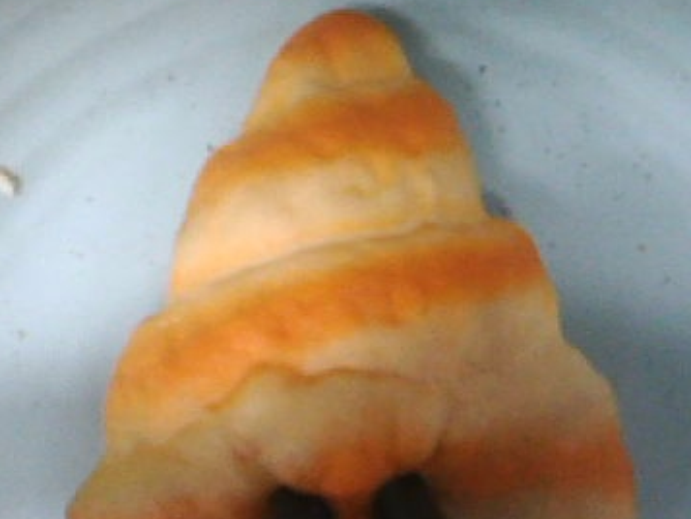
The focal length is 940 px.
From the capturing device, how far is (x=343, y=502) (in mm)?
111

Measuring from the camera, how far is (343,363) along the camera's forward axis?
0.12 metres

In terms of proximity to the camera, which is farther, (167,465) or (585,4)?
(585,4)

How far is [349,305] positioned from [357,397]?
12 millimetres

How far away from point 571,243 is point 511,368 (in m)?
0.05

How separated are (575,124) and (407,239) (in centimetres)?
5.3

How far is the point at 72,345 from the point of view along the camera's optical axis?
0.511 feet

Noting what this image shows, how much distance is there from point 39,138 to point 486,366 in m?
0.08

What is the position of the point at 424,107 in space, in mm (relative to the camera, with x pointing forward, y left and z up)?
(139, -12, 22)

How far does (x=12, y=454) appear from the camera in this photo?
15.4cm

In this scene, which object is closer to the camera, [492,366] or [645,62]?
[492,366]

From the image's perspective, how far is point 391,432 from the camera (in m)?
0.12

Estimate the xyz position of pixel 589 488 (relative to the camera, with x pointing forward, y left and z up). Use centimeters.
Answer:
(12.8, -3.3, -3.1)

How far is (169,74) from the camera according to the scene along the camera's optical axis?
155mm

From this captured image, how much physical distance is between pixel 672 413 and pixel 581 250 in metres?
0.03

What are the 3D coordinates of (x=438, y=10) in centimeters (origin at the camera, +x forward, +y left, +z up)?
(15.8, -1.5, 4.1)

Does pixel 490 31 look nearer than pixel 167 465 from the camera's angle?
No

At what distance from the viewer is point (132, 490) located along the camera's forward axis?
121mm

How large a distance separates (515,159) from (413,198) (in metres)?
0.04

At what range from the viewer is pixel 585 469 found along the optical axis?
129 millimetres

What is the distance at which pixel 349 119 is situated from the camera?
5.28 inches
